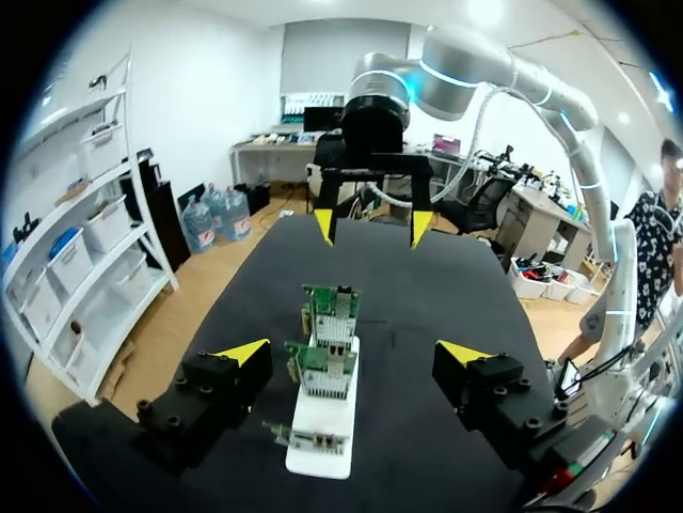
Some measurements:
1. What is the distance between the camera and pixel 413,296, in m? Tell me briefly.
Relative to the camera, pixel 413,296 sits at a depth of 0.45 m.
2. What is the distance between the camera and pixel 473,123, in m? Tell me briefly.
Relative to the camera, pixel 473,123 sits at a depth of 2.22 m.
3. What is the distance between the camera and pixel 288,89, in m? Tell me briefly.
Relative to the camera, pixel 288,89 sits at a depth of 2.44 m.
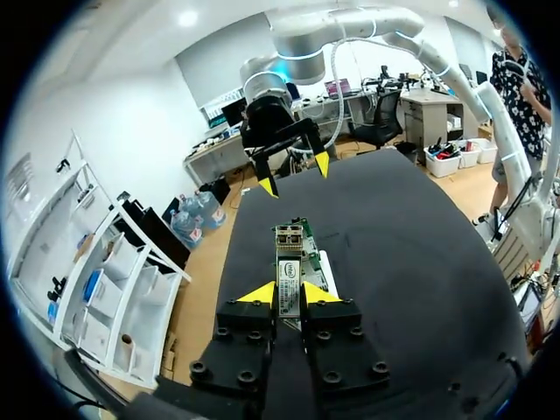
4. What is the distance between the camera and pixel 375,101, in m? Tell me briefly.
Relative to the camera, pixel 375,101 sits at a depth of 2.01 m.
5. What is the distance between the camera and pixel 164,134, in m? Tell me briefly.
Relative to the camera, pixel 164,134 sits at a depth of 2.07 m.
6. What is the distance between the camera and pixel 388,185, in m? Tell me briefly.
Relative to the camera, pixel 388,185 sits at a depth of 0.51 m.
